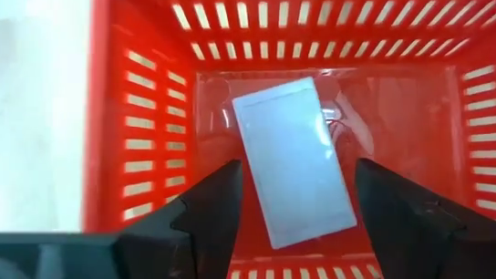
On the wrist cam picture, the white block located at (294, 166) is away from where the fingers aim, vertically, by 1 mm up.
